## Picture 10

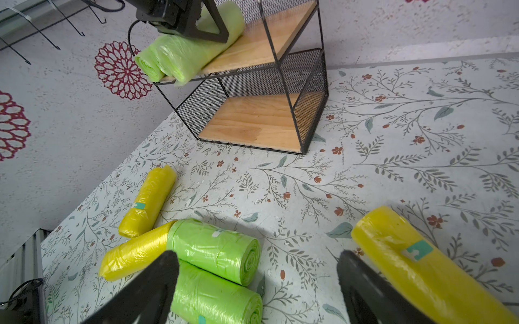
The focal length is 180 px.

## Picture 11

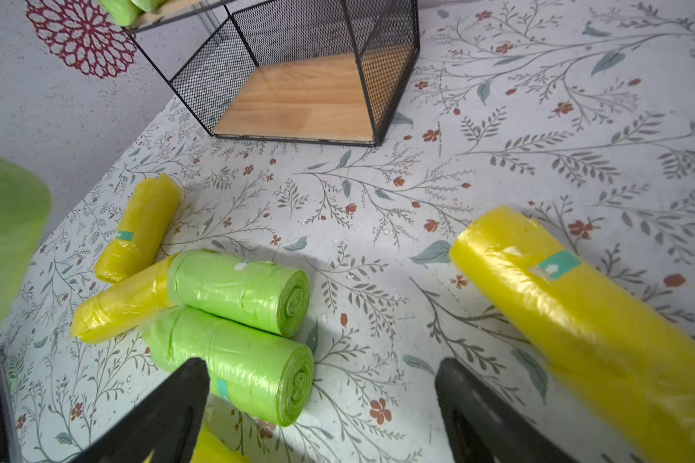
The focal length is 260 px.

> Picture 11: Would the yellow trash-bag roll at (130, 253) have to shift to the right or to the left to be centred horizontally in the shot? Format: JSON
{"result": "right"}
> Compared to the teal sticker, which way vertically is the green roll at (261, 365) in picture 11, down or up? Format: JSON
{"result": "down"}
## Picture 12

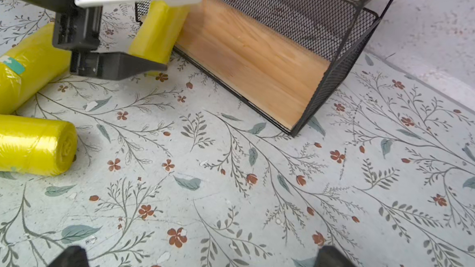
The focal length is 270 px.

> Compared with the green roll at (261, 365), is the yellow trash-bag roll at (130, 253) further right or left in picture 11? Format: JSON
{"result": "left"}
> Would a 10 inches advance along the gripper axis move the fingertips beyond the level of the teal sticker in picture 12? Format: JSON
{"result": true}
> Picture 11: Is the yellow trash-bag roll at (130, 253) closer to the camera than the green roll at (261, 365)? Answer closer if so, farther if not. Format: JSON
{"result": "farther"}
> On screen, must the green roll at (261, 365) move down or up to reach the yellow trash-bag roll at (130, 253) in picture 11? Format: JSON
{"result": "up"}
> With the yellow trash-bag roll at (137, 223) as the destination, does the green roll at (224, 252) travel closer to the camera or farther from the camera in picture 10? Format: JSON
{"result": "farther"}
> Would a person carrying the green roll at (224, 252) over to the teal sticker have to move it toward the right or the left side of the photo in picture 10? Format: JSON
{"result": "right"}
